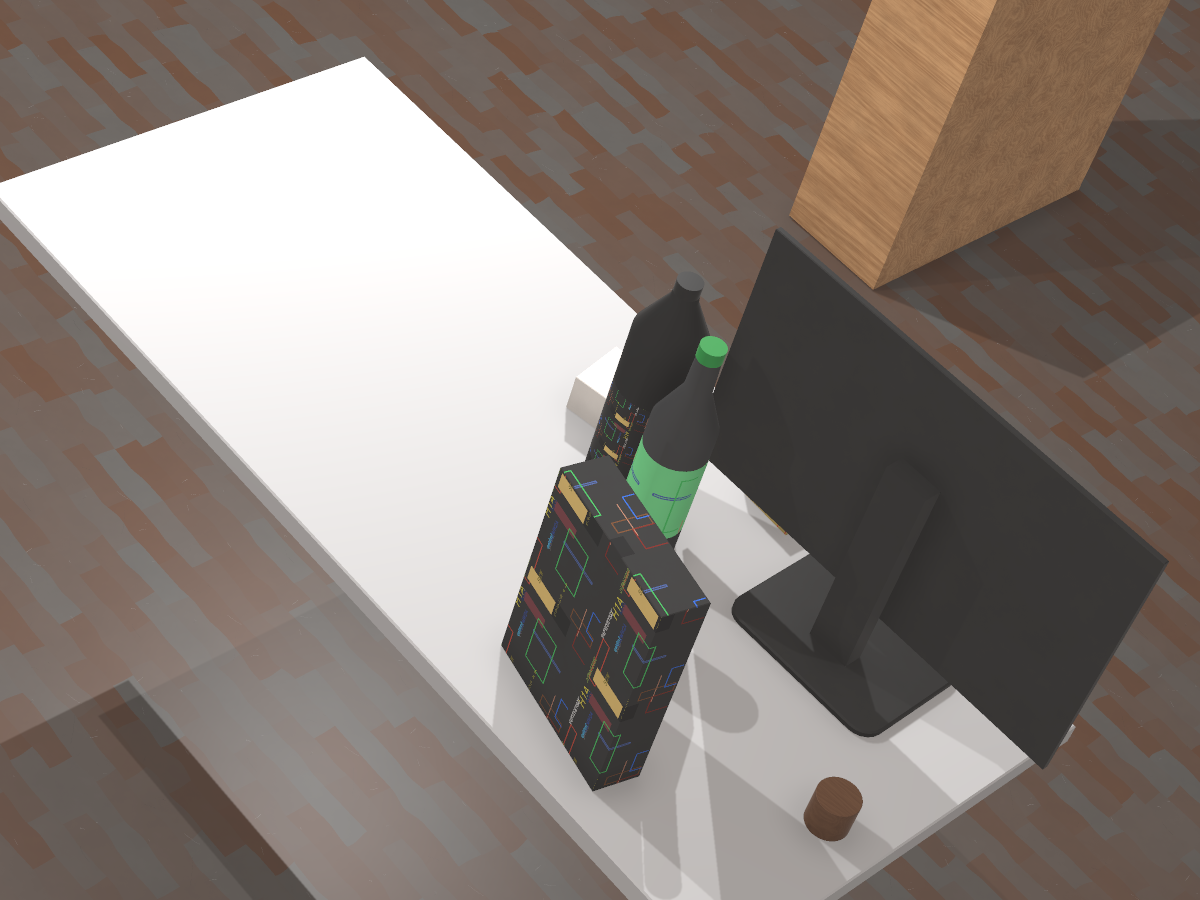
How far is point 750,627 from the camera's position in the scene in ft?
9.337

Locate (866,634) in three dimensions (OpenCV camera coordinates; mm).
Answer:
(287, 199, 2815)

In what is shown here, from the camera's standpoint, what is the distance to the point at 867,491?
274.7 cm

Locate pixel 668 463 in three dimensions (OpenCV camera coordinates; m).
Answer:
(0.073, 0.014, 2.778)

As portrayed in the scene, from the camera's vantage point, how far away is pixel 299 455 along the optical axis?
2.875 metres

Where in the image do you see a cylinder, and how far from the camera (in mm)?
(833,809), 2654 mm

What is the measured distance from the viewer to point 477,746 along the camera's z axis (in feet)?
11.950

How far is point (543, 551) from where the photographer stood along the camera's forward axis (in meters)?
2.631

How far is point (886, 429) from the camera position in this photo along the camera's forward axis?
2.691m

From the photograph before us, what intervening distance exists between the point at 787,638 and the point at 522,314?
1.787 feet

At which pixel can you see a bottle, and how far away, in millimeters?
[679,443], 2757 millimeters

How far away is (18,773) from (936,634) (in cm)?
132.5

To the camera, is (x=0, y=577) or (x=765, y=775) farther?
(x=0, y=577)

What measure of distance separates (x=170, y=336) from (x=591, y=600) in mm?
673

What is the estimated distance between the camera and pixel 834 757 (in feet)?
9.056

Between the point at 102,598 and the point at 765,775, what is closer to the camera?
the point at 765,775

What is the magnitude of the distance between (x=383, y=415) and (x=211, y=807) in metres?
0.777

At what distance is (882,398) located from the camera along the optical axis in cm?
267.8

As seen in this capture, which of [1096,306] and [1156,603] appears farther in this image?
[1096,306]
